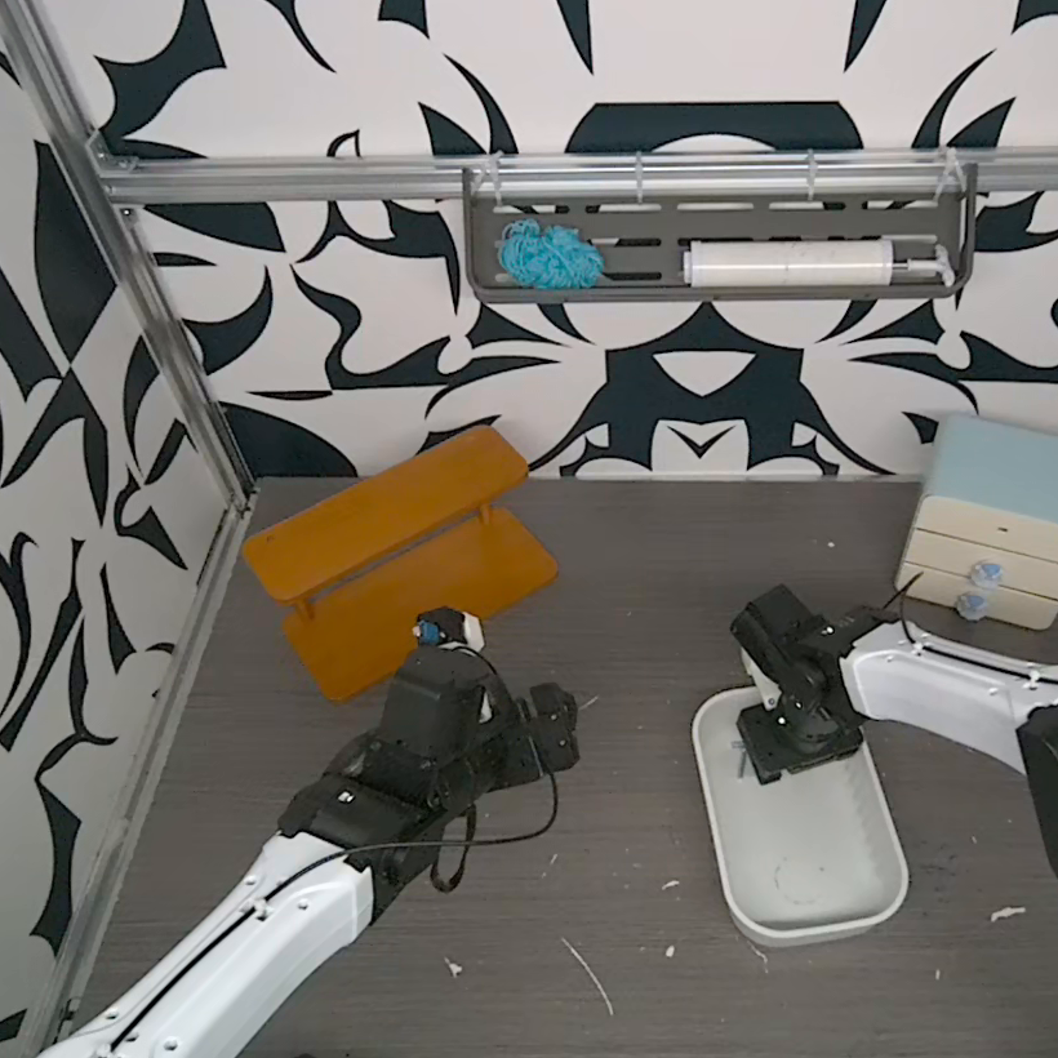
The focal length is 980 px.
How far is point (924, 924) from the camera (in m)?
0.875
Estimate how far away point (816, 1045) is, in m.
0.811
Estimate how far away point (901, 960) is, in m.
0.862
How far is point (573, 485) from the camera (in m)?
1.251
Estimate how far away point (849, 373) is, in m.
1.146
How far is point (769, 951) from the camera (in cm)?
86.3
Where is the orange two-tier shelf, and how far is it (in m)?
(361, 568), 0.961 m
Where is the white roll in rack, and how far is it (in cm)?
(705, 263), 91.7 cm
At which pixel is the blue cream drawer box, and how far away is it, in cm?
(1004, 519), 98.6 cm
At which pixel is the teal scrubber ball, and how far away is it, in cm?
(533, 250), 92.1 cm
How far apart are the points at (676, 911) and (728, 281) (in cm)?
58.5
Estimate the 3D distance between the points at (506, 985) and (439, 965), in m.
0.062
